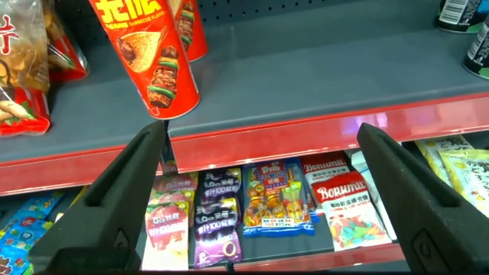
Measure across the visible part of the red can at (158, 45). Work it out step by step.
Actual span ~ 5.8 cm
Endpoints: (124, 63), (179, 35)
Span in pixels = sqrt((179 - 124)**2 + (63 - 35)**2) = 62 px
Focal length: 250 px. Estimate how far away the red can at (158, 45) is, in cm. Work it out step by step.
Distance from the camera = focal length * actual span / span in pixels = 250 * 5.8 / 62 = 23.4 cm
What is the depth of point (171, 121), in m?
0.269
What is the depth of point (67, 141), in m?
0.269
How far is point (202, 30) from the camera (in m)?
0.361
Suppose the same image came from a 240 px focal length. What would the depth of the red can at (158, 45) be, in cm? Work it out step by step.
Distance from the camera = focal length * actual span / span in pixels = 240 * 5.8 / 62 = 22.5 cm
